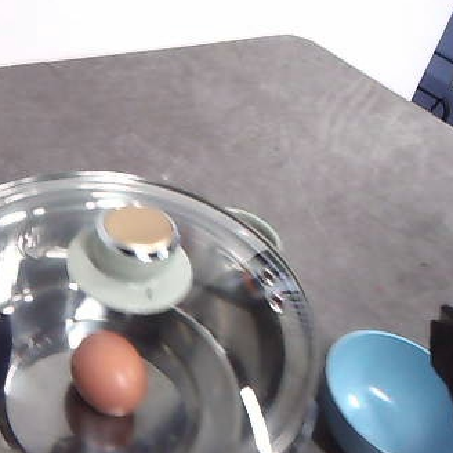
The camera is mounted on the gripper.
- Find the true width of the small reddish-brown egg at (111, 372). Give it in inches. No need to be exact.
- Around 2 inches.
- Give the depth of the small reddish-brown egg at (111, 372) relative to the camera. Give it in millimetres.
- Around 391 millimetres.
